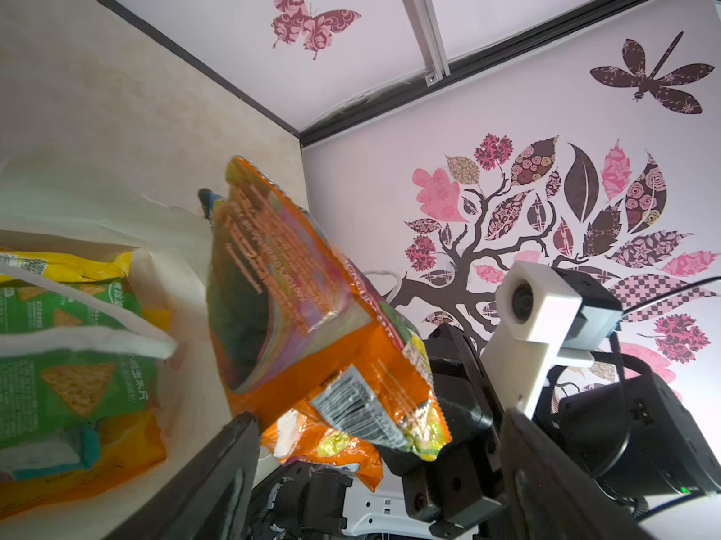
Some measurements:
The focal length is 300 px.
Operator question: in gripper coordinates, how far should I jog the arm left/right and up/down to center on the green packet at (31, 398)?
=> To center the green packet at (31, 398) on the tool axis, the gripper moves 24.3 centimetres left and 9.2 centimetres down.
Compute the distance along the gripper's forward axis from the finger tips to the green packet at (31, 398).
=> Around 9.1 centimetres forward.
